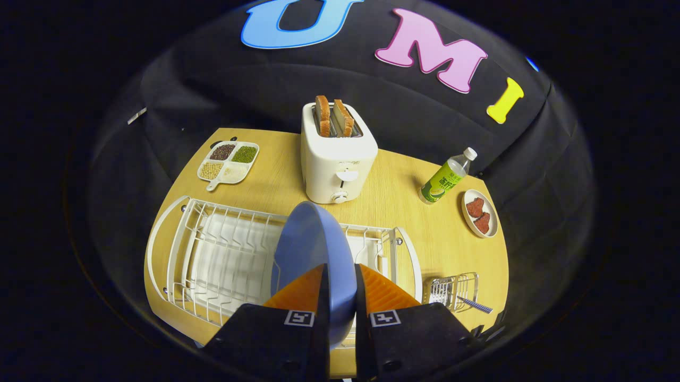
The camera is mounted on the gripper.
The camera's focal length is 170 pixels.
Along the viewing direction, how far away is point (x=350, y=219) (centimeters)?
About 37.9cm

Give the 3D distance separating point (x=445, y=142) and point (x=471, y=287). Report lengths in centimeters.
About 62.2cm

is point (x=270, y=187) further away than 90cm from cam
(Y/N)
N

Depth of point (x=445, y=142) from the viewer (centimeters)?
About 60.6cm

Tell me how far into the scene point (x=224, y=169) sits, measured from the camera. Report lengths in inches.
About 14.2in

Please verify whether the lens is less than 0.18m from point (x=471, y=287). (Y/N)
N

